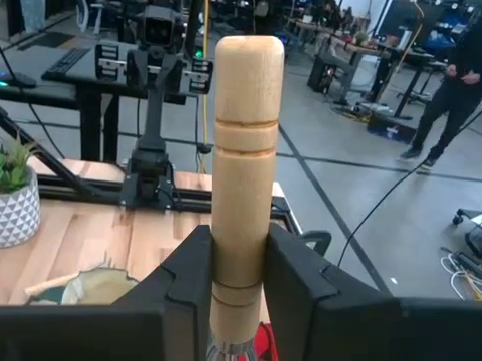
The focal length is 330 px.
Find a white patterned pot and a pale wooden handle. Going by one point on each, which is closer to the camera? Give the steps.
White patterned pot: at (2, 216), depth: about 58.4 cm
Pale wooden handle: at (250, 55), depth: about 7.5 cm
Depths: 7.5 < 58.4
Closer: pale wooden handle
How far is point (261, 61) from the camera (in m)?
0.075
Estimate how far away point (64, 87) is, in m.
1.181
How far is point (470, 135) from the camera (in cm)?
473.9
